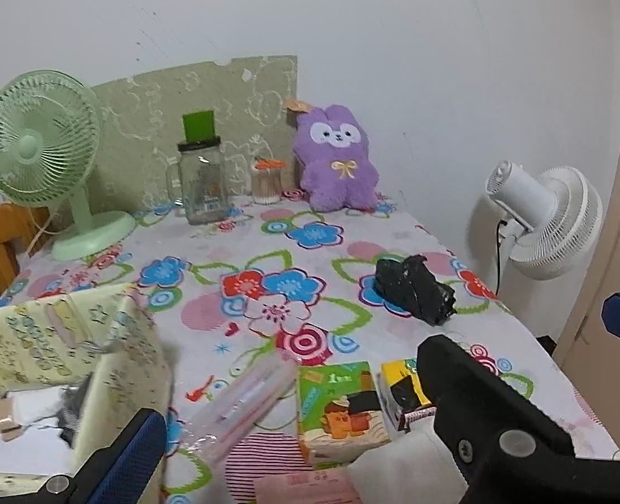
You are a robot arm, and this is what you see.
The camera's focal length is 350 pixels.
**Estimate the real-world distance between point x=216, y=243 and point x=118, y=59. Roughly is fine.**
17 inches

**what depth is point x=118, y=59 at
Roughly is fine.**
21 inches

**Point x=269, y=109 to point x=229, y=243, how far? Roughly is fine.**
12 inches

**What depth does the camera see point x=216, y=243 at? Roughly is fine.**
20 inches

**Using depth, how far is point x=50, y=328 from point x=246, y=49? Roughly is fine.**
23 inches

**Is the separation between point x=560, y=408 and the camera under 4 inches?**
No

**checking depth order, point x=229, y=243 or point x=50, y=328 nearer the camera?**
Point x=50, y=328

